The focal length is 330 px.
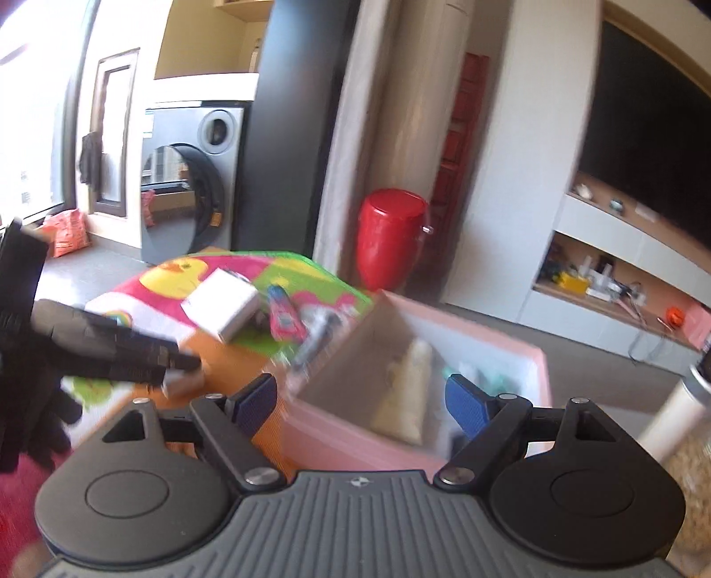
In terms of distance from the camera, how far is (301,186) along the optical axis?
1190 millimetres

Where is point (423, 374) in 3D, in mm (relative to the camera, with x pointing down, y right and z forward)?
(76, 65, 327)

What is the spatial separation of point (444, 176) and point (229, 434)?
6.103ft

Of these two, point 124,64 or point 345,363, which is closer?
point 345,363

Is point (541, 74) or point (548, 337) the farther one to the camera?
point (548, 337)

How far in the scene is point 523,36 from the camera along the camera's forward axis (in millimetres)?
1063

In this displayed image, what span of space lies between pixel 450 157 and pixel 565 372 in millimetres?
1312

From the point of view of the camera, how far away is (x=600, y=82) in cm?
106.0

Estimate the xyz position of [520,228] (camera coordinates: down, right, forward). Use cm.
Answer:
(-35.4, 79.9, 149.2)

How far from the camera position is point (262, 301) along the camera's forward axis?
0.393 metres

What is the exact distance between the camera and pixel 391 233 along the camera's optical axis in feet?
3.778

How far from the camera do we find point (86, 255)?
57.91 inches

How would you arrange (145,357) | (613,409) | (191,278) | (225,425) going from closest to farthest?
(225,425), (145,357), (191,278), (613,409)

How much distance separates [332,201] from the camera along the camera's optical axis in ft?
3.882

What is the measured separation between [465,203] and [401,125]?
0.549m

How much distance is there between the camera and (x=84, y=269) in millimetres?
1353

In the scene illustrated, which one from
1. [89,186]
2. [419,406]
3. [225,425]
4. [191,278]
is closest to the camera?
[225,425]

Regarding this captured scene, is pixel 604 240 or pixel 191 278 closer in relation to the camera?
pixel 191 278

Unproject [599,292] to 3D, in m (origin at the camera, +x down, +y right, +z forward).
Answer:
(-0.046, 1.487, 1.670)

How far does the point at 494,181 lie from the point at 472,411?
158.5cm

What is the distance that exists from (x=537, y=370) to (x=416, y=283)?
1537 mm

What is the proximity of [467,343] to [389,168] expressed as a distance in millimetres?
1196

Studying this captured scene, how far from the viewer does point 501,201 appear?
1.465 metres
